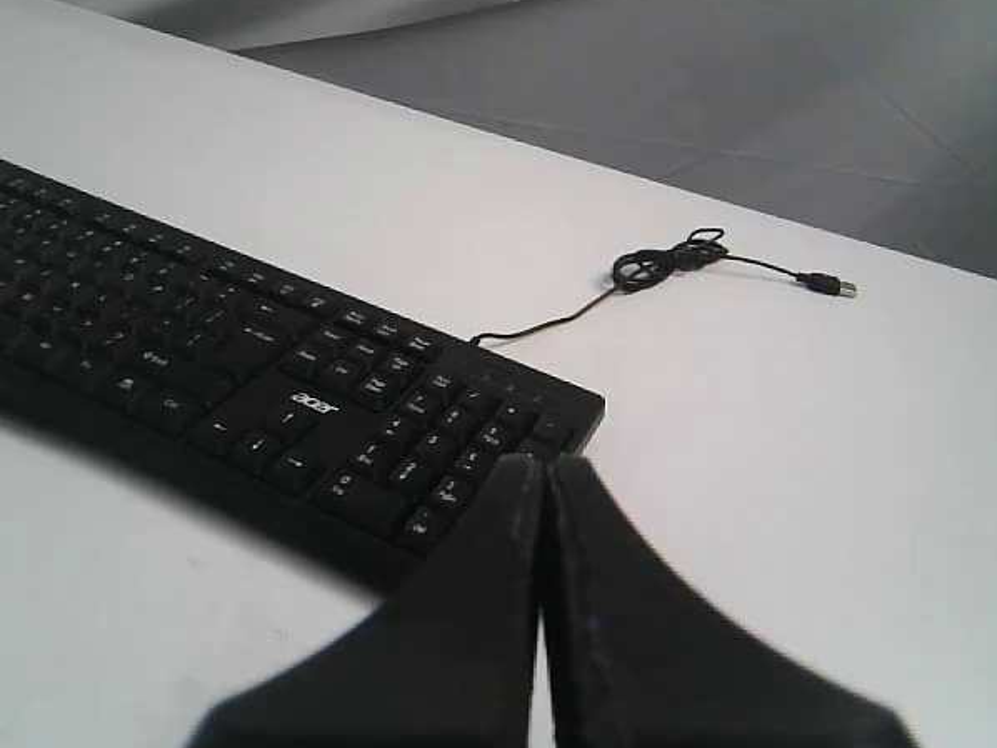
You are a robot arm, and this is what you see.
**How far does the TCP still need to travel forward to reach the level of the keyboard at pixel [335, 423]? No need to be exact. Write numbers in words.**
twenty-three centimetres

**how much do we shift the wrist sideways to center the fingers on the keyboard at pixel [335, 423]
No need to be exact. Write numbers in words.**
left by nine centimetres

